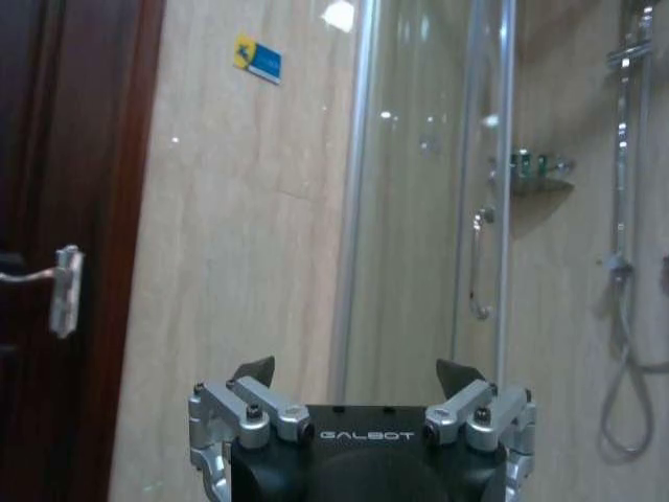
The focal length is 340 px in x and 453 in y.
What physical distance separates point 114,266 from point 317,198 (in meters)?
0.478

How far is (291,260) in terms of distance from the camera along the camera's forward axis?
2.880ft

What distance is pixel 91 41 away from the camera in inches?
29.11

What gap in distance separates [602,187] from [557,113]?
291 millimetres

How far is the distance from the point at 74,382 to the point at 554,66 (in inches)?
67.79

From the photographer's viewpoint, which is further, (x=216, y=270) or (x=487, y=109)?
(x=216, y=270)

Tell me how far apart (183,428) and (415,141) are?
725mm

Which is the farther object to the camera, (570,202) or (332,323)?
(570,202)

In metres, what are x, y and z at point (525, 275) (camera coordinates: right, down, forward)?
(0.733, 0.067, 1.348)

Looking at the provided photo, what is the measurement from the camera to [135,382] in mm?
700

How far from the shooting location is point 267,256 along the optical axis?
845 millimetres

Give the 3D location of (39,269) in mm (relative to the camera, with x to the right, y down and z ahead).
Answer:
(-621, 25, 698)

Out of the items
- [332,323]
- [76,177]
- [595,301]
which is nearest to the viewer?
[76,177]

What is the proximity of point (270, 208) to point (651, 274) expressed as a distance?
3.735 ft

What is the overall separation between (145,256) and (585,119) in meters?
1.445

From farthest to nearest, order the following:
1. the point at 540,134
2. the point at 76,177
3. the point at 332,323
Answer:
the point at 540,134 → the point at 332,323 → the point at 76,177

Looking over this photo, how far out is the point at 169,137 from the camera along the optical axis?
0.740 meters

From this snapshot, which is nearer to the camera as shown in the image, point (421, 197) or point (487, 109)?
point (487, 109)

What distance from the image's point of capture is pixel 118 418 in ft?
2.243

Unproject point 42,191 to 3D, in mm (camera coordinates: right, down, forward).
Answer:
(-615, -94, 699)

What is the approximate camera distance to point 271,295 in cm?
85.0

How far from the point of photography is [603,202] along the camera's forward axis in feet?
3.798

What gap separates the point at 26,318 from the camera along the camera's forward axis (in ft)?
2.244
